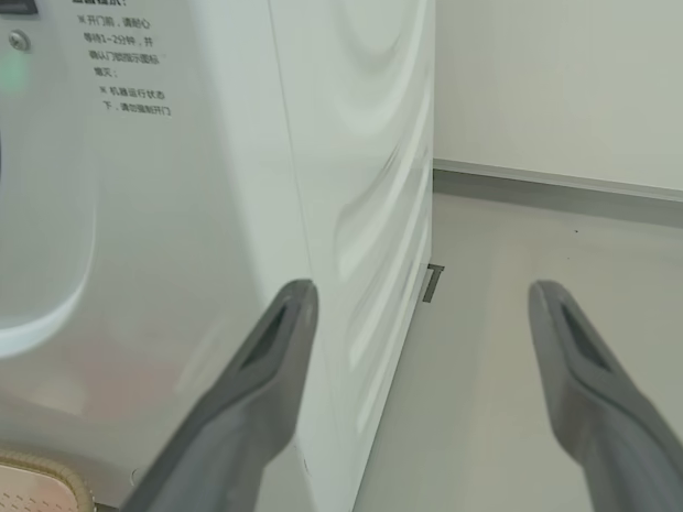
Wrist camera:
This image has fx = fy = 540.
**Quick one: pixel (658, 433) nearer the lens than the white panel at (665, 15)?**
Yes

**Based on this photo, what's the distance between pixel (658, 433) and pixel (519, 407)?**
58.0 centimeters

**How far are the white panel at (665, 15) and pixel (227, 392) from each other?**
80.6 centimeters

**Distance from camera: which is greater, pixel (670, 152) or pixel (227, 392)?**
Pixel (670, 152)

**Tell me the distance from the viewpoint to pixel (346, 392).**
44.4 centimeters

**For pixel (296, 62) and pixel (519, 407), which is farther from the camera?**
Pixel (519, 407)

